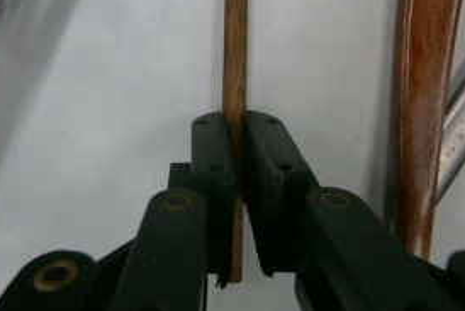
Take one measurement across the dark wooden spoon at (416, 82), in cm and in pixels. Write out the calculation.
Physical size ≈ 1.4 cm
Endpoints: (394, 80), (447, 87)
Size in the image = √((447 − 394)² + (87 − 80)²) = 53 px
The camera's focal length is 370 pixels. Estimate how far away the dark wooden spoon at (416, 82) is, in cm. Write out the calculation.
Distance from the camera = focal length × physical size ÷ size in the image = 370 × 1.4 ÷ 53 = 9.8 cm
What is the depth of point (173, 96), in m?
0.11
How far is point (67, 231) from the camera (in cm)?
11.3
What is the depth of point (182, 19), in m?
0.11
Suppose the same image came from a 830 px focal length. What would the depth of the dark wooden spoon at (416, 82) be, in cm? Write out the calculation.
Distance from the camera = focal length × physical size ÷ size in the image = 830 × 1.4 ÷ 53 = 21.9 cm
